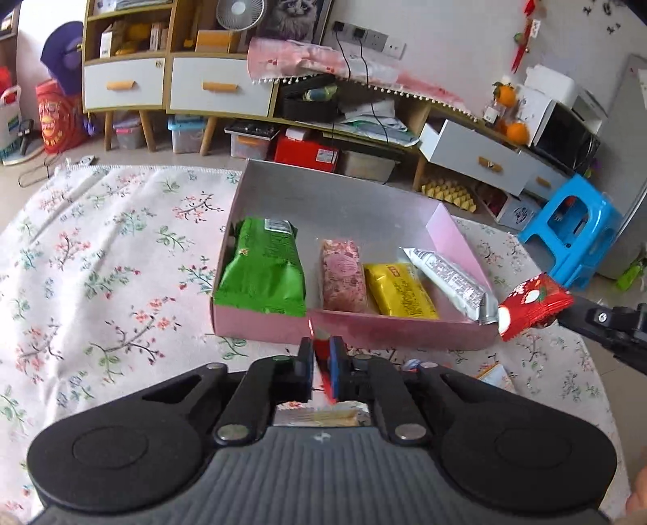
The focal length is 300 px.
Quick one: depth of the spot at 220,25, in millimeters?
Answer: 715
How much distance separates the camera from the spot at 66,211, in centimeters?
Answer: 24.1
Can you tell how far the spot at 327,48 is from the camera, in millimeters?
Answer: 817
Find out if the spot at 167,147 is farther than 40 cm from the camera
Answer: Yes.
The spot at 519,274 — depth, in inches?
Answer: 14.7
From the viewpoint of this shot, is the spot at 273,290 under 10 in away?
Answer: Yes.
